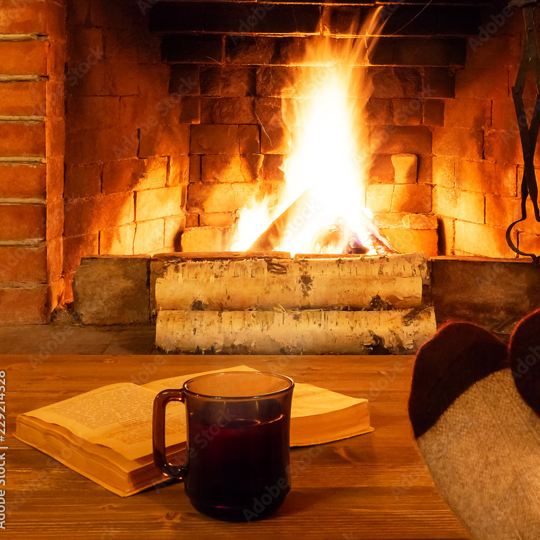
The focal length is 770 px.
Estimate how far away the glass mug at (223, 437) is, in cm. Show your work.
Opposite edges: (226, 371), (226, 520)
Physical size ≈ 10.9 cm
Size in pixels = 520 - 371 = 149 px
Depth = focal length × physical size / size in pixels = 770 × 10.9 / 149 = 56.3 cm
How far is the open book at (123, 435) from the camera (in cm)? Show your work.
Opposite edges: (14, 433), (372, 429)
Physical size ≈ 31.7 cm
Size in pixels = √((372 - 14)² + (433 - 429)²) = 358 px
Depth = focal length × physical size / size in pixels = 770 × 31.7 / 358 = 68.2 cm
